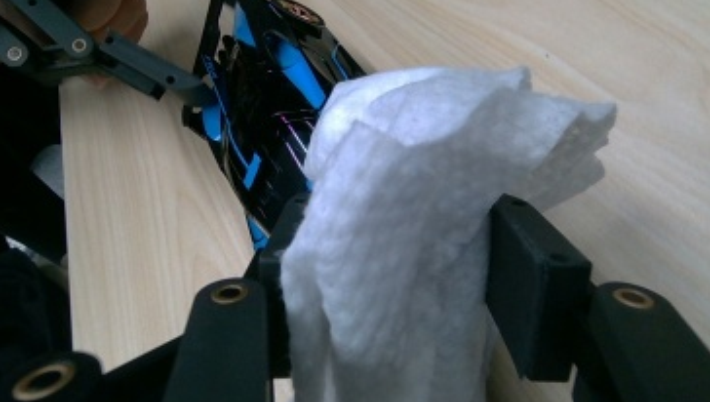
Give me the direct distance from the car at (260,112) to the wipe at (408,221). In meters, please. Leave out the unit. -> 0.088
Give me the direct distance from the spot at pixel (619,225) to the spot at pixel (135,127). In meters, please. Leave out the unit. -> 0.244
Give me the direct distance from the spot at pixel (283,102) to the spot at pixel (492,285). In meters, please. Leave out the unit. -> 0.091
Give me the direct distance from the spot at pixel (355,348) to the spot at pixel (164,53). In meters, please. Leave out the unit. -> 0.264
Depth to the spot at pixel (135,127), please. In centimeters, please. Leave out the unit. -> 24.6
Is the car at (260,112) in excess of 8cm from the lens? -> yes
